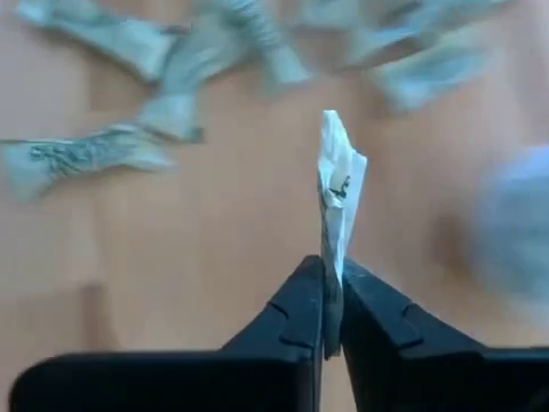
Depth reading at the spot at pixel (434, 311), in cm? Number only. 17.5
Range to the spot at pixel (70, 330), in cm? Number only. 15.2
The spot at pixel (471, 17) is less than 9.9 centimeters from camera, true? no
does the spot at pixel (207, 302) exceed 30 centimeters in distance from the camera no
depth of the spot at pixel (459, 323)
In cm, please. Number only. 17.6
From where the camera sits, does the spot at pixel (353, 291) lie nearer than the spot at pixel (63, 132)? yes
